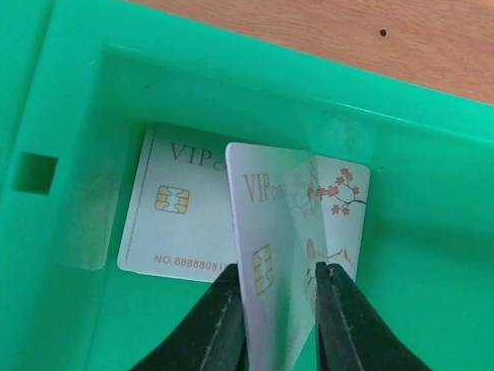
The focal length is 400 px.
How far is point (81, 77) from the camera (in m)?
0.072
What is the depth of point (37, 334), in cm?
7.1
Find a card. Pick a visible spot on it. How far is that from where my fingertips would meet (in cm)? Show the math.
Where the fingertips would meet: at (284, 285), depth ≈ 9.5 cm
Card: at (178, 232), depth ≈ 14.2 cm
Forward = object depth − fingertip depth = 14.2 − 9.5 = 4.7 cm
Right of the fingertips ≈ -3.8 cm
Down from the fingertips ≈ -0.3 cm
Total distance = √(forward² + right² + down²) = √(4.7² + (-3.8)² + (-0.3)²) = 6.1 cm
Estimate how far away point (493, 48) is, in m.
0.193
